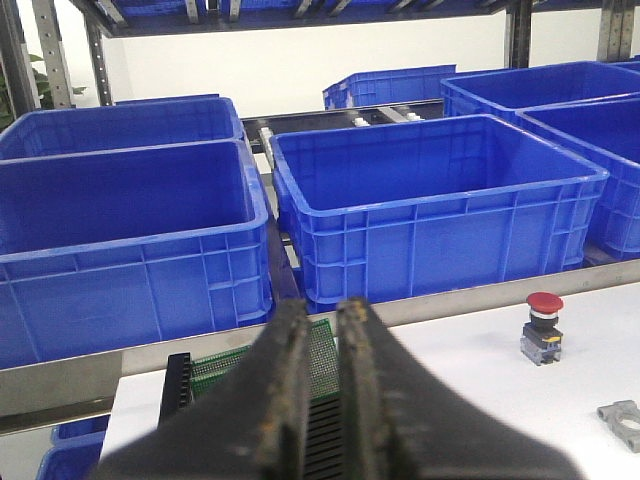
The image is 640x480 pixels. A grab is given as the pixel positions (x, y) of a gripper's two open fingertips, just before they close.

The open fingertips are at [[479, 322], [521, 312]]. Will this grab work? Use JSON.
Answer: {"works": false, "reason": "finger_hits_object"}

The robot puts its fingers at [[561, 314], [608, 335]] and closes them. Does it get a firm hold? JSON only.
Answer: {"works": false, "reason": "slips"}

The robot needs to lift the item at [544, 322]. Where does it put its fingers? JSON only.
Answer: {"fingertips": [[515, 319], [571, 328]]}

